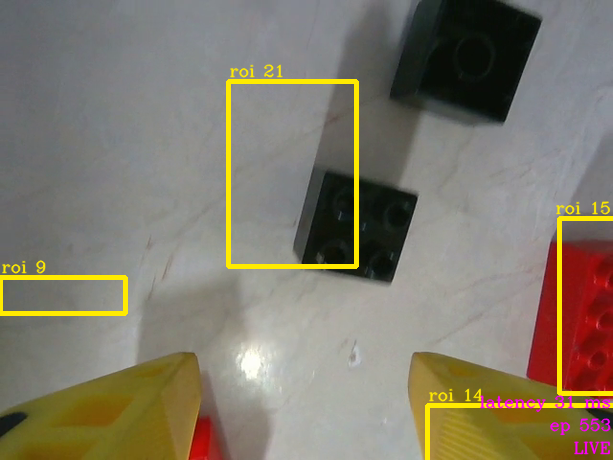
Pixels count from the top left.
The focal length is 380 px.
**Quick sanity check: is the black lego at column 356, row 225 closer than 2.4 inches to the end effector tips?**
yep

